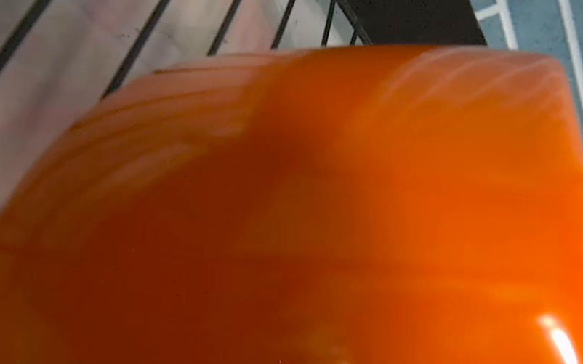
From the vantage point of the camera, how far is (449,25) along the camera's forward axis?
7.65 inches

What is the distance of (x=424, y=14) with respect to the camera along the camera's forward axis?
0.637 feet

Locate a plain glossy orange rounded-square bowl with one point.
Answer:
[291, 321]

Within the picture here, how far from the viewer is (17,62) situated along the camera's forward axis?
4.91 inches

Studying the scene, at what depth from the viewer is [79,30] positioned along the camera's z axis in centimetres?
13.7

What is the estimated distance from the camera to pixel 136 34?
0.491 ft

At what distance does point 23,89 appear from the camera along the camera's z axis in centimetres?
12.4

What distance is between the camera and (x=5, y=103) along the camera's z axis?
0.121m

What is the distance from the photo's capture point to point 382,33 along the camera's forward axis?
0.676 ft
